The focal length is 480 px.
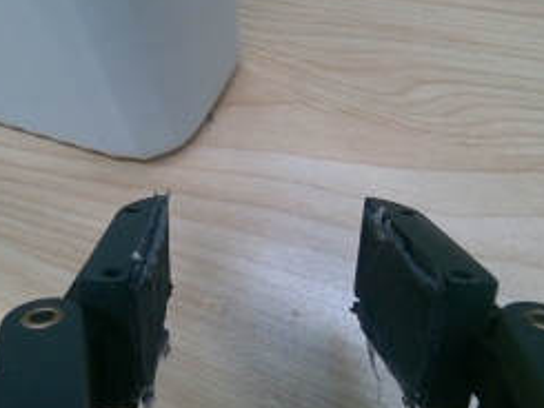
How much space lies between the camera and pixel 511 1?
19.9 centimetres

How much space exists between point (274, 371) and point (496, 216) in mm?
78

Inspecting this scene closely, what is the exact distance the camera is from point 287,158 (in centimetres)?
15.8

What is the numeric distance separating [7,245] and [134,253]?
0.286 feet

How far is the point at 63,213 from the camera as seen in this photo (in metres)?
0.15

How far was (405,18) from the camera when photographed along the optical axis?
7.67 inches

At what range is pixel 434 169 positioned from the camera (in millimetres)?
154

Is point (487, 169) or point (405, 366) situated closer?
point (405, 366)

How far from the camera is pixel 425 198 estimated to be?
0.487ft

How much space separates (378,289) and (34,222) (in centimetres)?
10.9

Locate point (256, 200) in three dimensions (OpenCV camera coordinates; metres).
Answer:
(-0.005, -0.001, 0.149)

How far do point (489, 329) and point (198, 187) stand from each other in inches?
3.88

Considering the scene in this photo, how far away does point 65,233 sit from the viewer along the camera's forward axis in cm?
14.4

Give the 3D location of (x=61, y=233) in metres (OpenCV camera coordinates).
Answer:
(-0.066, 0.009, 0.144)

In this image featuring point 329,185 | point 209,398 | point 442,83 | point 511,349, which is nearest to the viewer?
point 511,349

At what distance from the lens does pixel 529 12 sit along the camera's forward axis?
194 mm

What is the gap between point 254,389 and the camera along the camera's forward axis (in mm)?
118

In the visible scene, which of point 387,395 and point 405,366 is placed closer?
point 405,366

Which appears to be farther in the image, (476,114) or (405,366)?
(476,114)

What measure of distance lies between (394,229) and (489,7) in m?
0.15

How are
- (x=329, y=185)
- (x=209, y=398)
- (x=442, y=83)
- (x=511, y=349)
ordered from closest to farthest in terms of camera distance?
1. (x=511, y=349)
2. (x=209, y=398)
3. (x=329, y=185)
4. (x=442, y=83)

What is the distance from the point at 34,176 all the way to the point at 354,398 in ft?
0.40

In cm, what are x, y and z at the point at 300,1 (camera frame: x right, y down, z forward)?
(1.1, -8.4, 20.4)
